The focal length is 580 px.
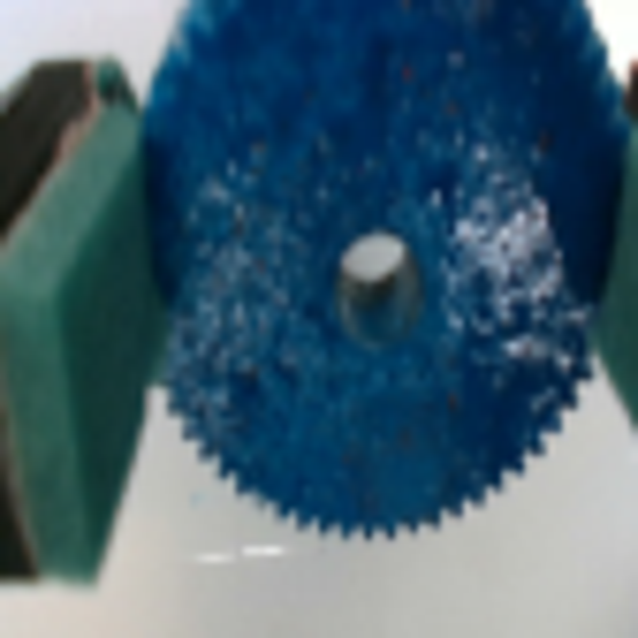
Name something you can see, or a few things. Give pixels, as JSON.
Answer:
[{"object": "blue gear", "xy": [368, 277]}]

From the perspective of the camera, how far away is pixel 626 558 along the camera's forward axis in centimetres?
25.9
